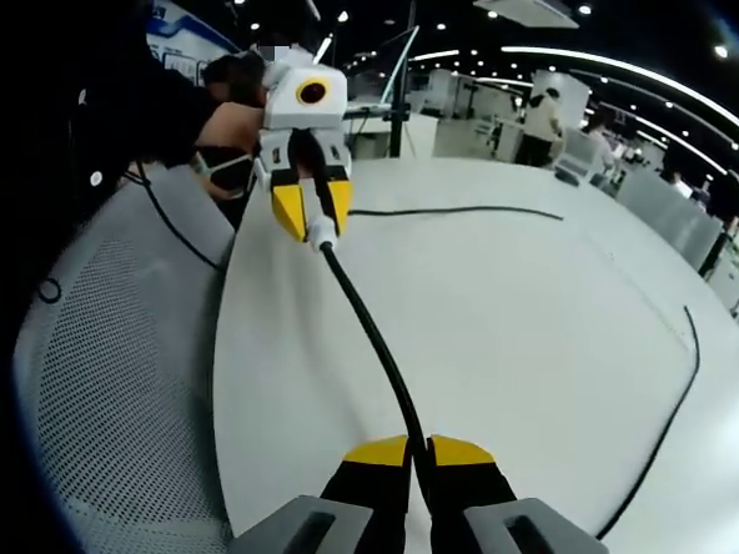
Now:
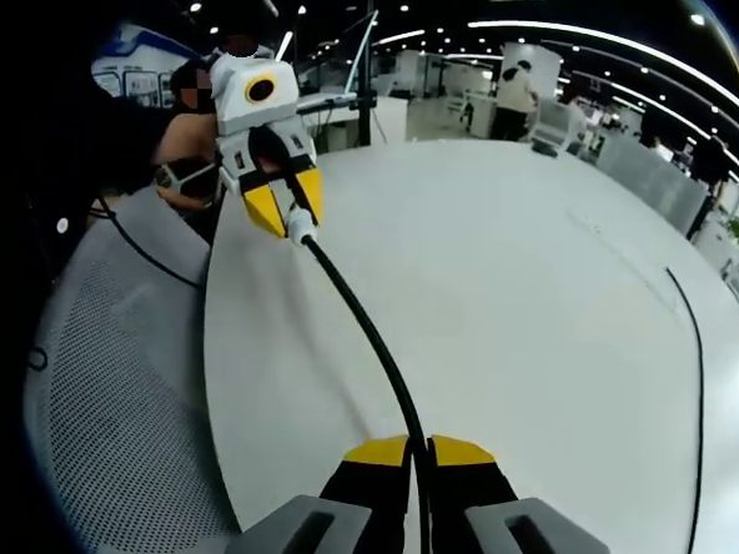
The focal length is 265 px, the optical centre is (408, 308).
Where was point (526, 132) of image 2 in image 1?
[550, 161]
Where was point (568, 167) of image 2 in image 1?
[589, 197]
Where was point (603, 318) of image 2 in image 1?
[613, 345]
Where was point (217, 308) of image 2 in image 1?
[234, 295]
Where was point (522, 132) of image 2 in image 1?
[546, 161]
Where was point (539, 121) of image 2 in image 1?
[564, 151]
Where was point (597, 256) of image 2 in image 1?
[611, 285]
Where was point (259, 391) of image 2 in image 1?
[267, 378]
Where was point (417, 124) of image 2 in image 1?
[445, 143]
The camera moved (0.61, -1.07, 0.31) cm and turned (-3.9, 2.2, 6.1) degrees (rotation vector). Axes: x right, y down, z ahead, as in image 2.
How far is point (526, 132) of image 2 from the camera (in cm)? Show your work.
Same point in image 1: (550, 161)
Lens distortion: too large to triangulate
Depth by eye ≈ 260.0 cm
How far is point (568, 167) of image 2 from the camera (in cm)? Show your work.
Same point in image 1: (589, 197)
Lens distortion: too large to triangulate
Depth by eye ≈ 64.8 cm
